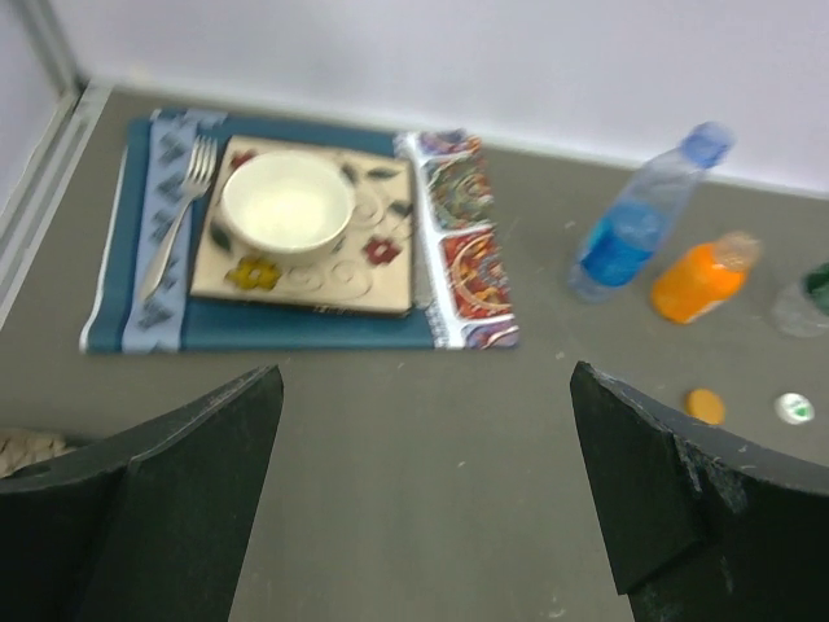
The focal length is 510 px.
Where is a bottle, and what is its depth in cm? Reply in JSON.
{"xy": [637, 223], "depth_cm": 46.4}
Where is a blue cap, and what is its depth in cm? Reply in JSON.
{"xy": [706, 145], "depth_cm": 40.0}
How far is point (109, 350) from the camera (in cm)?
43.2
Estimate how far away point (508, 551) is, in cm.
42.1
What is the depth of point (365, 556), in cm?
39.9
